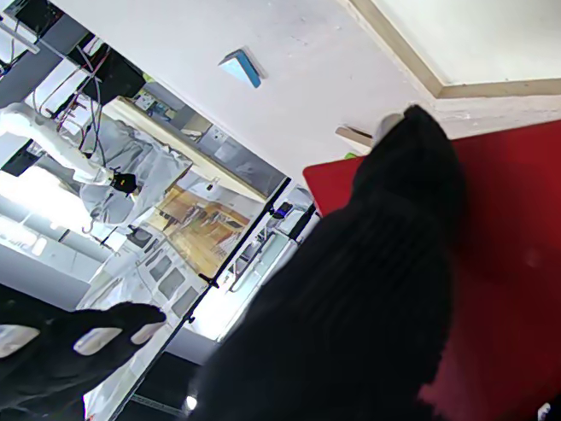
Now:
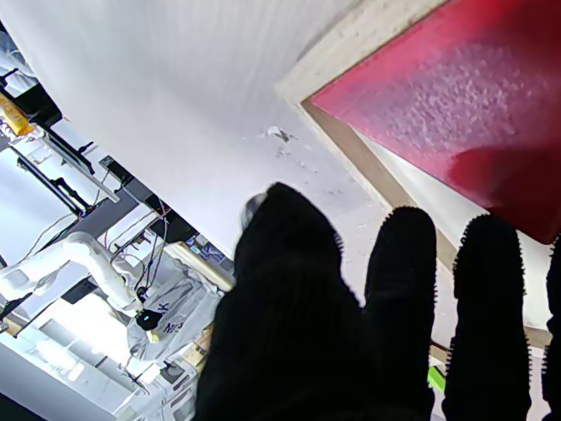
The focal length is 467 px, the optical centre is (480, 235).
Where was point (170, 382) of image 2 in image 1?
[140, 246]
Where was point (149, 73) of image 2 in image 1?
out of view
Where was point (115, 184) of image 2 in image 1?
[29, 36]
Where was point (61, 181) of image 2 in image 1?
out of view
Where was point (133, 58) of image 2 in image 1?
out of view
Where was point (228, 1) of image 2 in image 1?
out of view
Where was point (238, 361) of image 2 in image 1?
on the gripper
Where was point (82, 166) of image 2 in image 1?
out of view
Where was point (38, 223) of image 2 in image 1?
out of view
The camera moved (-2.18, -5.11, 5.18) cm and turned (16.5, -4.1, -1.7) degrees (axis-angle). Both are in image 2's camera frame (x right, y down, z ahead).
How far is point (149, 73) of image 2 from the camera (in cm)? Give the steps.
Match in image 1: out of view, so can't triangulate
Estimated depth ~ 27.5 cm
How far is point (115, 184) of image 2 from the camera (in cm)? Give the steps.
Match in image 1: (29, 36)
Lens distortion: too large to triangulate
Estimated depth ~ 210.2 cm
